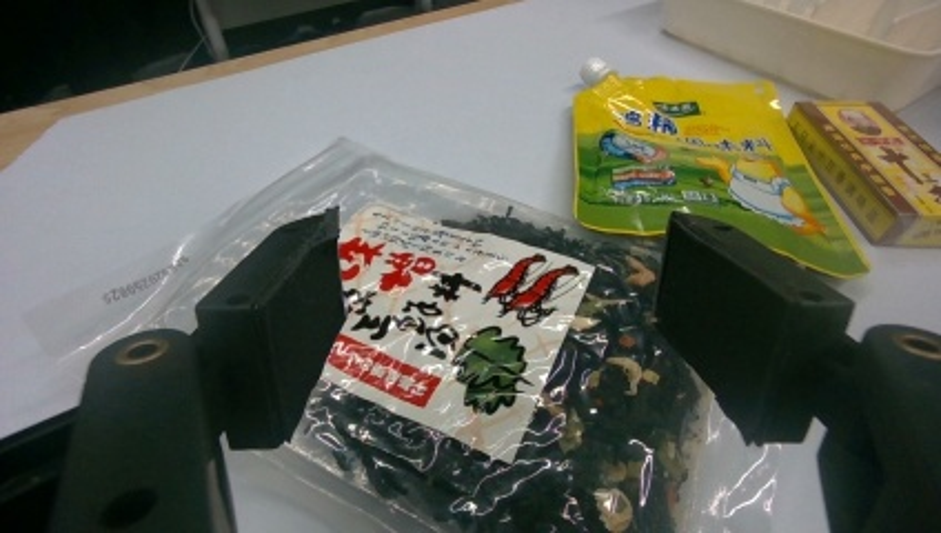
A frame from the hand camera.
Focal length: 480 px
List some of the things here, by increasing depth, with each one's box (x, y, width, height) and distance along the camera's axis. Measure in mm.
- clear plastic food bag: [31, 140, 746, 391]; 167 mm
- yellow and brown box: [788, 102, 153, 145]; 276 mm
- yellow spout pouch: [573, 73, 295, 205]; 290 mm
- white plastic tray: [664, 0, 277, 111]; 328 mm

